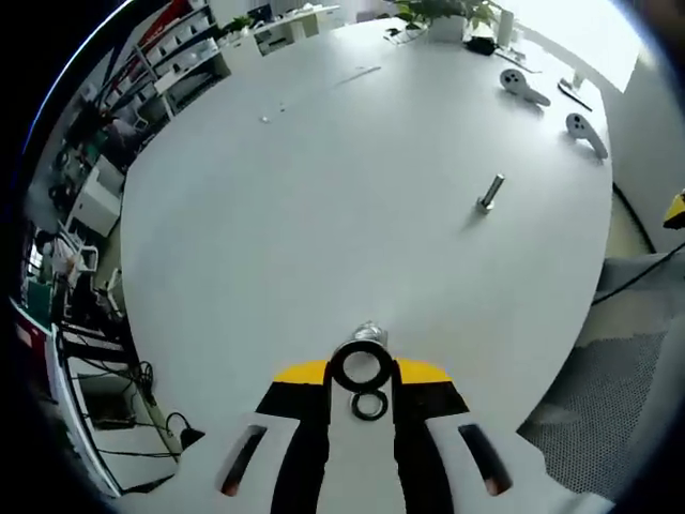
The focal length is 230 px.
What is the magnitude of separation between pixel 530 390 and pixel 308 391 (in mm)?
234

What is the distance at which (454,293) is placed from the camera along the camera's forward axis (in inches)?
8.09

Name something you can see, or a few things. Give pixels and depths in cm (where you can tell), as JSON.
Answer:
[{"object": "dark washer", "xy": [359, 366], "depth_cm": 19.5}, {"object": "potted plant", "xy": [444, 16]}, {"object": "white round table", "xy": [321, 214], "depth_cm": 25.2}, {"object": "metal stud", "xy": [369, 331]}]

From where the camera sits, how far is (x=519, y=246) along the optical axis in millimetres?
210

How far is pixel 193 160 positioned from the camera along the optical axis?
13.74 inches

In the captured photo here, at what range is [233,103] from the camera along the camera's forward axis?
0.413 meters

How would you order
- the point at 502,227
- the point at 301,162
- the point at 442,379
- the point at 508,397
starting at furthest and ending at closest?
the point at 301,162
the point at 502,227
the point at 508,397
the point at 442,379

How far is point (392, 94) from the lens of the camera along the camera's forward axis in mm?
326

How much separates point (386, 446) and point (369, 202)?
258 millimetres

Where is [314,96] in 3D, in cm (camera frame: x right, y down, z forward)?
(-8.6, -32.2, 35.2)

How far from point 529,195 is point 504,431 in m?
0.286

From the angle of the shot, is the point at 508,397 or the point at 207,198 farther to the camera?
the point at 207,198

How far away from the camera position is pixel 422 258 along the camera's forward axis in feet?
0.725

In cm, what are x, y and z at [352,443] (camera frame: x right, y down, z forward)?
(-0.5, 17.7, 16.9)

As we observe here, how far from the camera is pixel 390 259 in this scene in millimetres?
225

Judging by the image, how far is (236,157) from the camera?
1.042 feet

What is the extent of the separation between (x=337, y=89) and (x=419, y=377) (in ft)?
1.566

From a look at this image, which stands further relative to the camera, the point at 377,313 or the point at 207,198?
the point at 207,198
